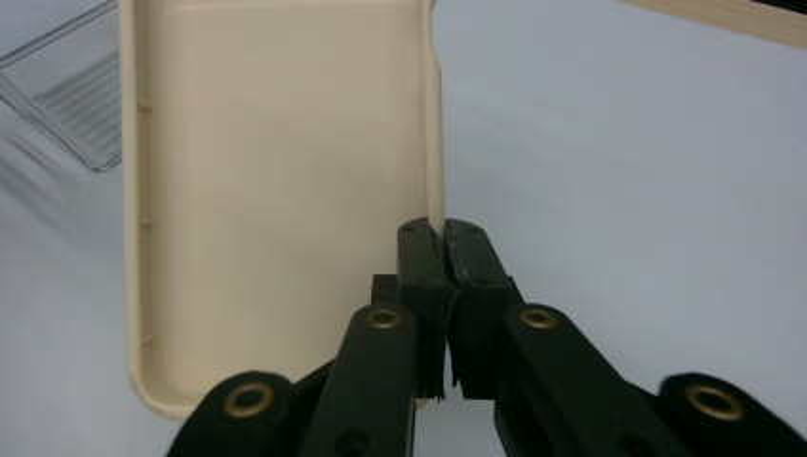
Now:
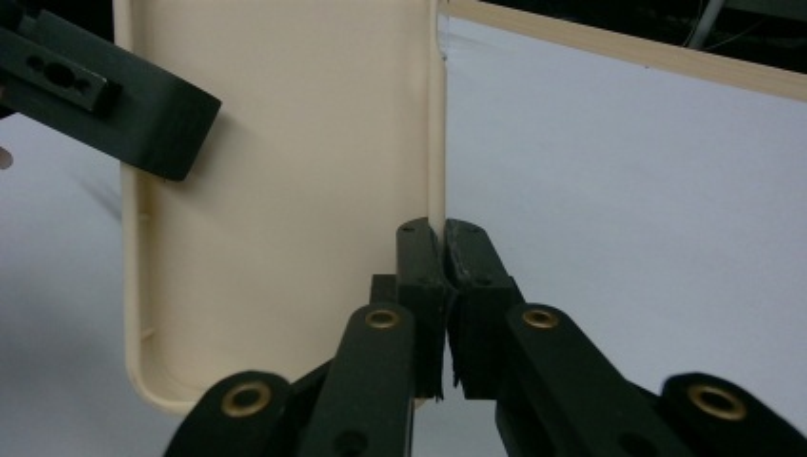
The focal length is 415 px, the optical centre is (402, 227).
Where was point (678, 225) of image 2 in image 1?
[580, 163]
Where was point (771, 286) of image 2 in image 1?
[656, 222]
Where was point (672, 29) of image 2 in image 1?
out of view
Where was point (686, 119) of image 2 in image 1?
[606, 47]
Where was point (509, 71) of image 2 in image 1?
out of view
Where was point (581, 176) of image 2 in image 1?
[491, 112]
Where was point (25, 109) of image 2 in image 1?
moved
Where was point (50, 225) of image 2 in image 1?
out of view
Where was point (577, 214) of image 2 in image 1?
[482, 154]
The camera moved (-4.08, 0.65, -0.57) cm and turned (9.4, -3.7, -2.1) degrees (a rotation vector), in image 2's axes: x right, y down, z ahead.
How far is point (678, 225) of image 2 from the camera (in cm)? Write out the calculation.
Match in image 1: (580, 163)
Lens distortion: small
With the camera's turn undone = (580, 163) rotated by (-9.4, 3.7, 2.1) degrees = (612, 238)
Disparity in x = 612 - 678 = -66 px
Pixels from centre = 612 - 402 = 210 px
Depth = (focal length * move right - pixels from centre * move ahead) / disparity = (415 * (-4.08) - 210 * (-0.57)) / (-66) = (-1693.2 - (-119.7)) / (-66) = -1573.5 / (-66) = 23.8 cm
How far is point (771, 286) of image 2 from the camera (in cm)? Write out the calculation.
Match in image 1: (656, 222)
Lens distortion: small
With the camera's turn undone = (656, 222) rotated by (-9.4, 3.7, 2.1) degrees = (697, 302)
Disparity in x = 697 - 771 = -74 px
Pixels from centre = 697 - 402 = 295 px
Depth = (focal length * move right - pixels from centre * move ahead) / disparity = (415 * (-4.08) - 295 * (-0.57)) / (-74) = (-1693.2 - (-168.15)) / (-74) = -1525.05 / (-74) = 20.6 cm
